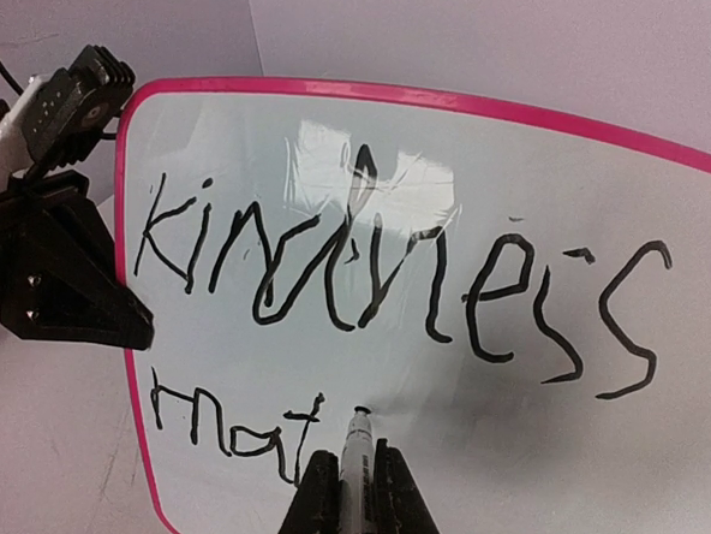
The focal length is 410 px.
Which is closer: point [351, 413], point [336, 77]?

Point [351, 413]

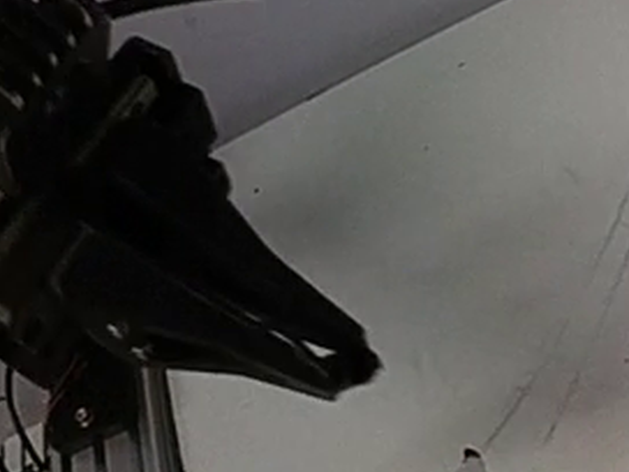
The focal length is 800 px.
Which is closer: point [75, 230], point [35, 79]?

Point [35, 79]

